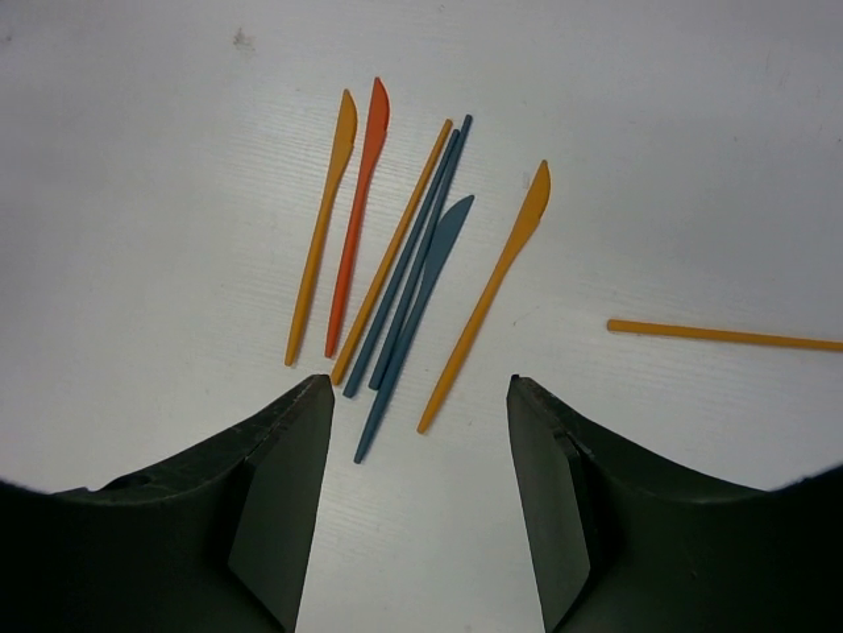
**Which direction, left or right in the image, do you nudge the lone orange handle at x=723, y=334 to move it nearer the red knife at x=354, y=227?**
left

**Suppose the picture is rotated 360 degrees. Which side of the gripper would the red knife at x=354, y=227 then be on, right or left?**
left

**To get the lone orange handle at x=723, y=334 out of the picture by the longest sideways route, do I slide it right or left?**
left

